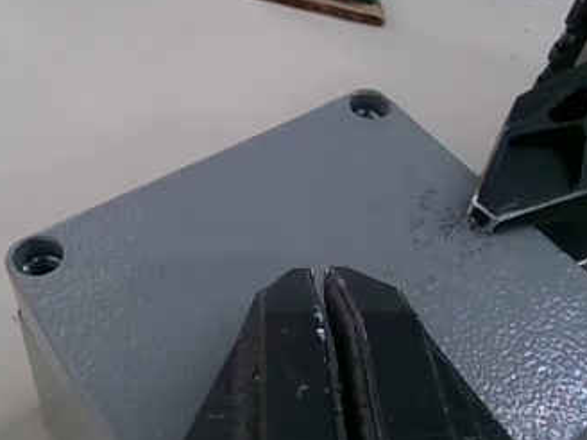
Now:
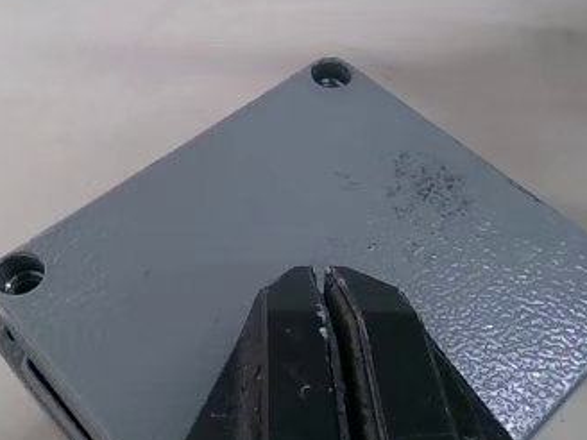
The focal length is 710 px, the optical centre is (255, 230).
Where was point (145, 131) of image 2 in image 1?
[150, 144]
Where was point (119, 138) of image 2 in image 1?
[123, 147]
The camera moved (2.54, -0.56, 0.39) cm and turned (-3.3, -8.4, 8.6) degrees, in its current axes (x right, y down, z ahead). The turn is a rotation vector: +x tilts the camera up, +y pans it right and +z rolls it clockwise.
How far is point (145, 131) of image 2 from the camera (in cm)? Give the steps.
In image 1: (150, 144)
Lens distortion: small
Without the rotation = (150, 144) rotated by (3.3, 8.4, -8.6) degrees = (239, 112)
Disparity in x = 239 - 145 = 94 px
Pixels from centre = 239 - 255 = -16 px
Depth = (focal length * move right - pixels from centre * move ahead) / disparity = (710 * 2.54 - (-16) * 0.39) / 94 = (1803.4 - (-6.24)) / 94 = 1809.64 / 94 = 19.3 cm
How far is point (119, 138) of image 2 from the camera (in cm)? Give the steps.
In image 1: (123, 147)
Lens distortion: small
Without the rotation = (123, 147) rotated by (3.3, 8.4, -8.6) degrees = (214, 120)
Disparity in x = 214 - 119 = 95 px
Pixels from centre = 214 - 255 = -41 px
Depth = (focal length * move right - pixels from centre * move ahead) / disparity = (710 * 2.54 - (-41) * 0.39) / 95 = (1803.4 - (-15.99)) / 95 = 1819.39 / 95 = 19.2 cm
